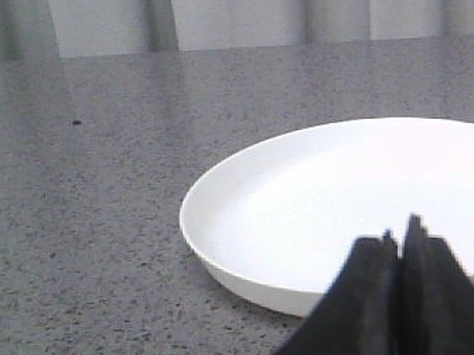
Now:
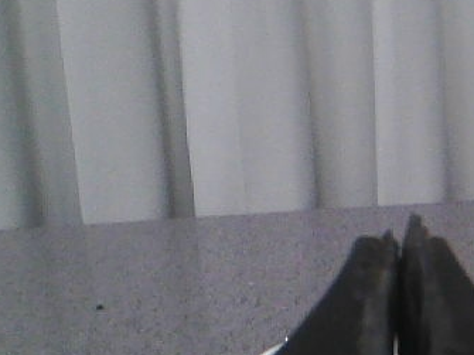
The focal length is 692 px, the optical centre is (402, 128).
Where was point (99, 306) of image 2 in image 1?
[76, 121]
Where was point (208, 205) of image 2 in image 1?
[192, 38]
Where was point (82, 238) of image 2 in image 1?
[60, 69]
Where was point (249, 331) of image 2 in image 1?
[235, 139]
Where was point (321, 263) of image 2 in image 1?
[311, 86]
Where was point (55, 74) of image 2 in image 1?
out of view
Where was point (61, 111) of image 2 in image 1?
out of view
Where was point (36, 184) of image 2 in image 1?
[7, 15]
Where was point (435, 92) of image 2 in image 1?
out of view
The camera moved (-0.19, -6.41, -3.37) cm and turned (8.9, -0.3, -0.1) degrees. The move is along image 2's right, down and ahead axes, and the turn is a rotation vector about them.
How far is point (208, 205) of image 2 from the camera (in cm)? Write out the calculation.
In image 1: (192, 38)
Lens distortion: small
Without the rotation = (192, 38) rotated by (-8.9, 0.3, 0.1) degrees = (198, 146)
Disparity in y = 146 - 205 = -59 px
Pixels from centre = 146 - 128 = 18 px
Depth = (focal length · move down - pixels from centre · move ahead) / disparity = (692 · (-6.41) - 18 · (-3.37)) / (-59) = (-4435.72 - (-60.66)) / (-59) = -4375.06 / (-59) = 74.2 cm
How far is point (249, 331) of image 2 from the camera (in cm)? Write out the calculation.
In image 1: (235, 139)
Lens distortion: small
Without the rotation = (235, 139) rotated by (-8.9, 0.3, 0.1) degrees = (236, 247)
Disparity in y = 247 - 331 = -84 px
Pixels from centre = 247 - 128 = 119 px
Depth = (focal length · move down - pixels from centre · move ahead) / disparity = (692 · (-6.41) - 119 · (-3.37)) / (-84) = (-4435.72 - (-401.03)) / (-84) = -4034.69 / (-84) = 48.0 cm
